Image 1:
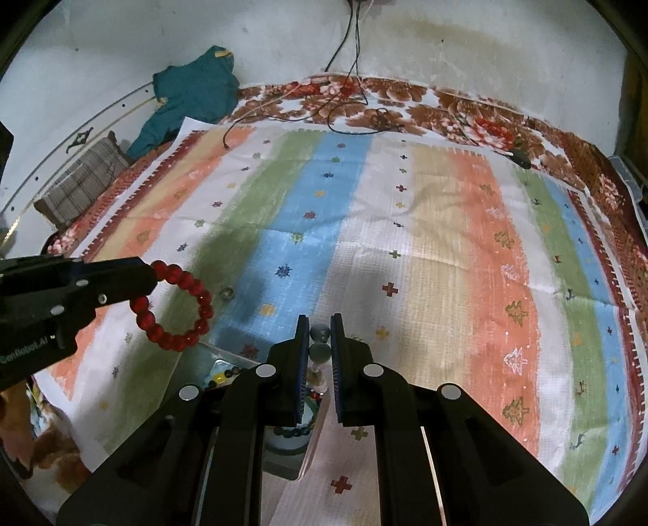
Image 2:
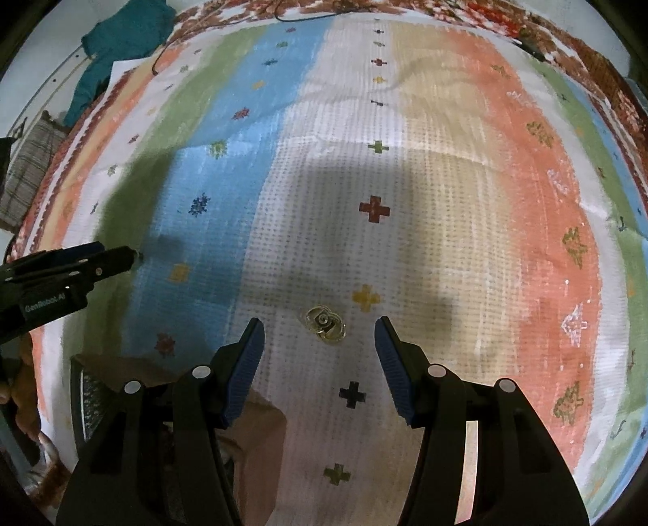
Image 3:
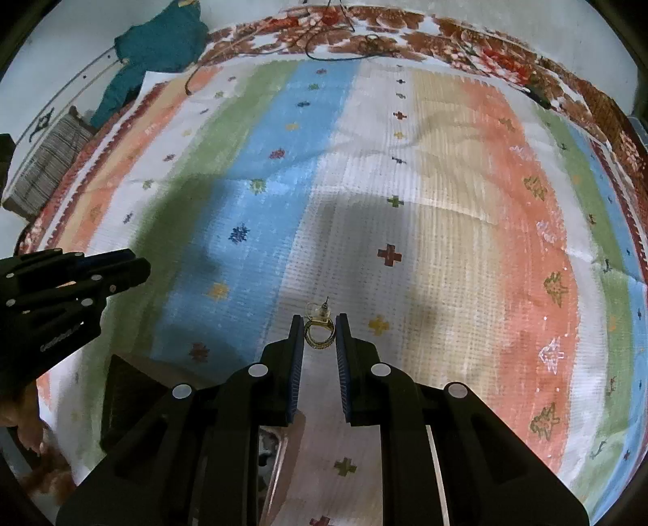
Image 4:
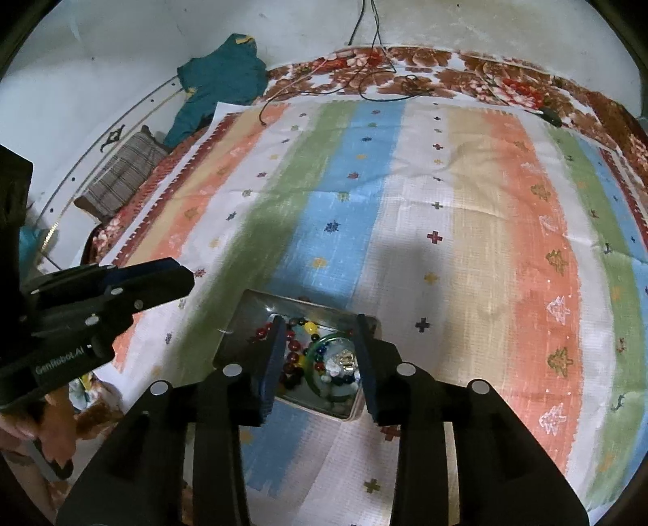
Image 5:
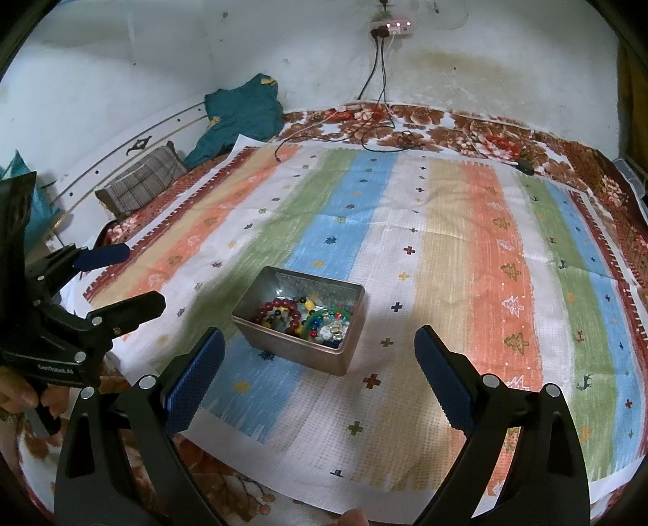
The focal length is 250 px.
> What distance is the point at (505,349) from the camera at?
25.4 cm
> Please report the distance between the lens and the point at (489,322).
28.9 cm
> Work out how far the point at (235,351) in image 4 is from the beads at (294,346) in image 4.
6.4 cm
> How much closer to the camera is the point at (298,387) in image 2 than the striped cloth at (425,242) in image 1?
20.7 cm
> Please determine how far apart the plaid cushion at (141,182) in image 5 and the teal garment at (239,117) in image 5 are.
50.7 cm
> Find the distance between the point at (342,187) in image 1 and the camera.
43.9 cm
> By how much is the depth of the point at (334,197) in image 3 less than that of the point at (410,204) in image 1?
16.4 cm
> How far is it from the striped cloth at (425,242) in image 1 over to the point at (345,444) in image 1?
28.5 cm
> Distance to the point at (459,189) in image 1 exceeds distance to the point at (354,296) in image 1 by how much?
12.1 cm
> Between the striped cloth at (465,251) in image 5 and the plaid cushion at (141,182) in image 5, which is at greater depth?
The plaid cushion
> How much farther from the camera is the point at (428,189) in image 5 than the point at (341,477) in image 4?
36.6 cm
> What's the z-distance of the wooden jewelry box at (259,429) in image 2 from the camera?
10.4 cm
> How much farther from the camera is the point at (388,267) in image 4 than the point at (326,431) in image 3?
14.1 cm
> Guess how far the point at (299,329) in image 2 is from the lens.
14.6 cm
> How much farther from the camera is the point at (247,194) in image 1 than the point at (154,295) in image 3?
23.8 cm
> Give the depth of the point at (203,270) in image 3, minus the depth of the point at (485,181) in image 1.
-22.0 cm
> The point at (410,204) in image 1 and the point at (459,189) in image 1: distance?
12.8 cm
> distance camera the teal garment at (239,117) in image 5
92.6 cm
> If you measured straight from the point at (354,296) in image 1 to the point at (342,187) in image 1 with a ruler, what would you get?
22.8 cm
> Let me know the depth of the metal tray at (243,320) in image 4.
25.2 cm
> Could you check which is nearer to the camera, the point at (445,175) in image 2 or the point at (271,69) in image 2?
The point at (445,175) in image 2
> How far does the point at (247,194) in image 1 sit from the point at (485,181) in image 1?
50.6 cm
